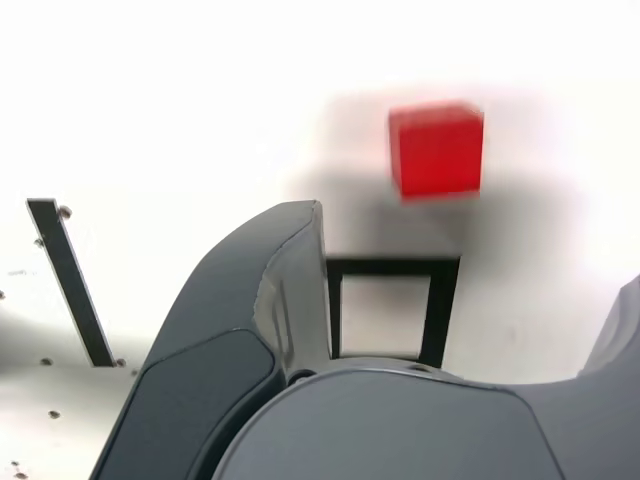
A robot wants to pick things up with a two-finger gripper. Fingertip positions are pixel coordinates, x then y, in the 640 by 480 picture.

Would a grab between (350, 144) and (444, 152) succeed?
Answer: No

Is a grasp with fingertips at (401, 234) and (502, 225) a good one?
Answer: No

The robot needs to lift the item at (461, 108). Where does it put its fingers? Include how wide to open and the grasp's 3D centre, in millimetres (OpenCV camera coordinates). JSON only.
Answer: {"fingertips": [[372, 151], [486, 140]], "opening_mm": 63, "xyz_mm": [63, -53, 218]}

